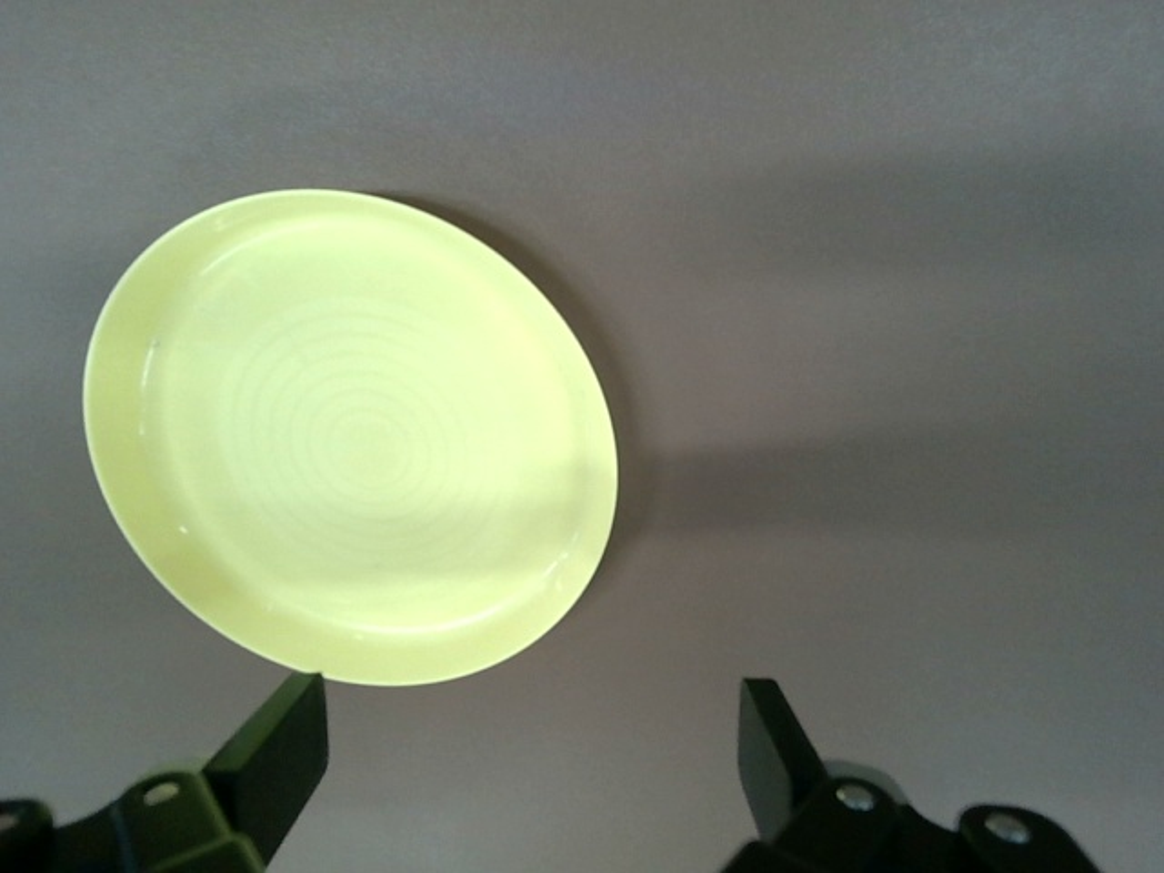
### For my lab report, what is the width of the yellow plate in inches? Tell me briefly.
The yellow plate: about 7.2 in.

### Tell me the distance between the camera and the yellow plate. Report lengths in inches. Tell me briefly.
That's 9.9 in.

